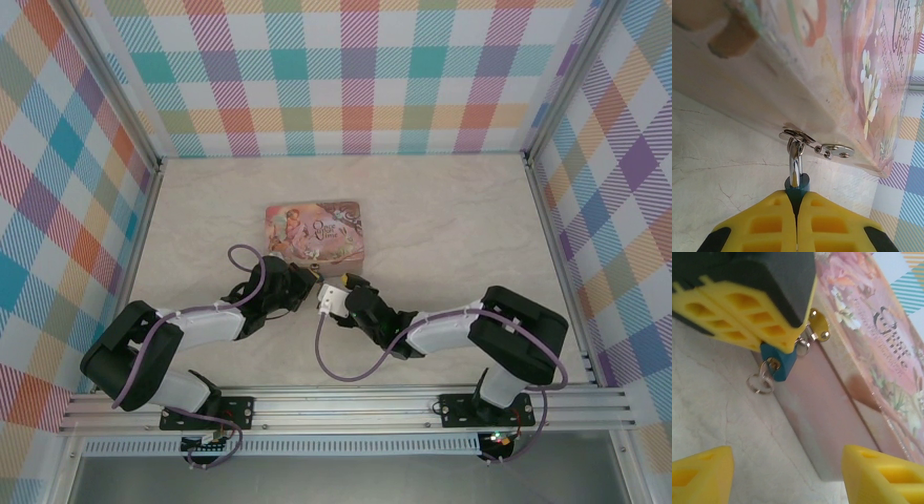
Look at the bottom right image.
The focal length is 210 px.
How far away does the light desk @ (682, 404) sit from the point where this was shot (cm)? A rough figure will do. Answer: 13 cm.
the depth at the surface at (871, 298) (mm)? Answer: 197 mm.
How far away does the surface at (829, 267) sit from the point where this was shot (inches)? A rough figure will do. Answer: 6 in.
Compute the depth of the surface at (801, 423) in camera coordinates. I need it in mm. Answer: 178 mm.
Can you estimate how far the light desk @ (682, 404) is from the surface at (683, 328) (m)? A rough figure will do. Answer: 0.06 m.
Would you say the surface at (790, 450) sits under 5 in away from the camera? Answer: No.
